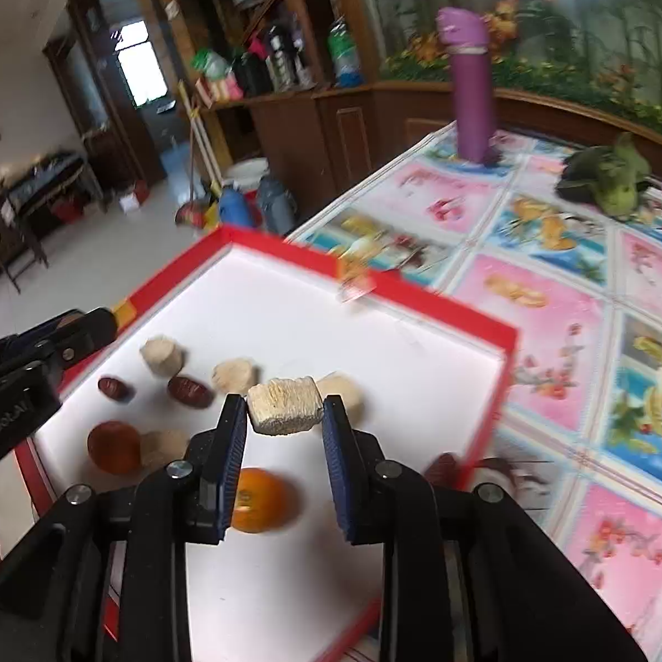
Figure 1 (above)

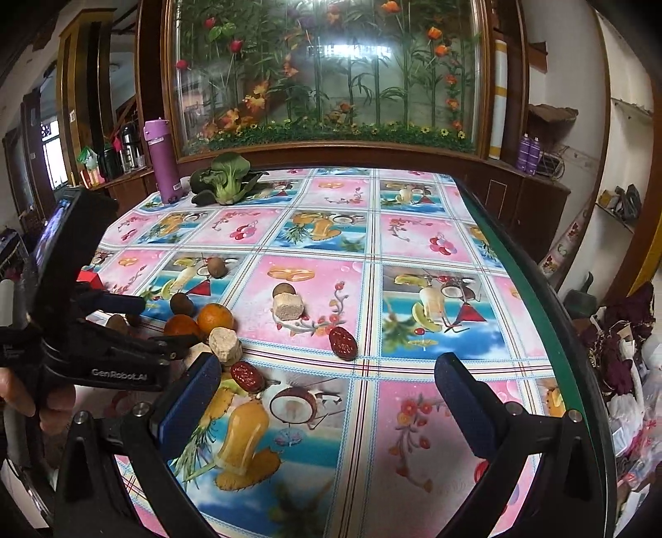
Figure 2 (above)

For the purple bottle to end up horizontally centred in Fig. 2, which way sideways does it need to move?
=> right
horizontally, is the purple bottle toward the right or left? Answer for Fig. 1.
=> right
